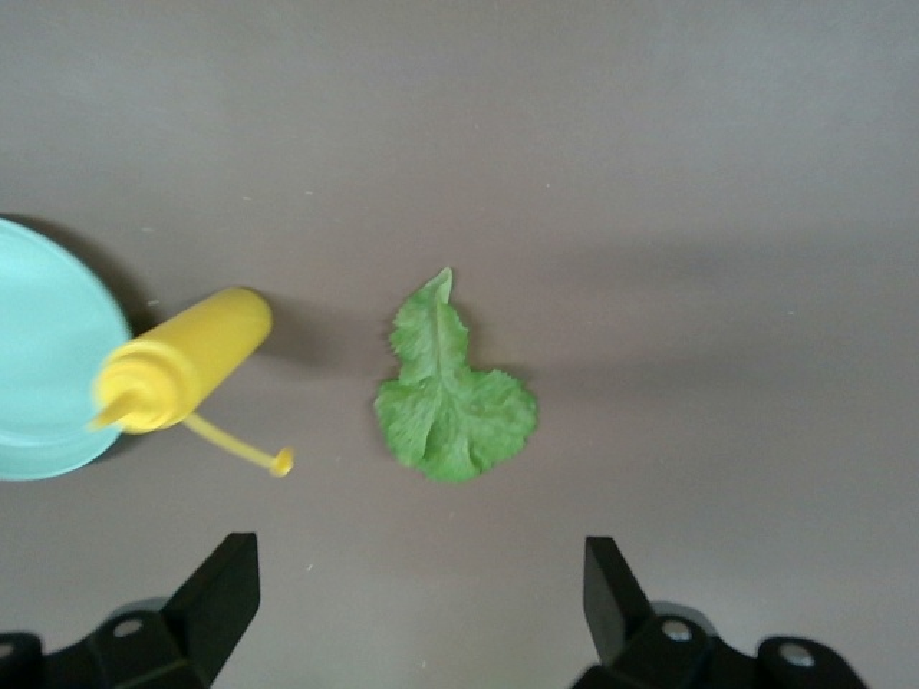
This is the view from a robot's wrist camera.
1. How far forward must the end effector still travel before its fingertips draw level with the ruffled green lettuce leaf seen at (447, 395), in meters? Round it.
0.26 meters
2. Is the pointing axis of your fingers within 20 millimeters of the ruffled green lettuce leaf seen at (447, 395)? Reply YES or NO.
YES
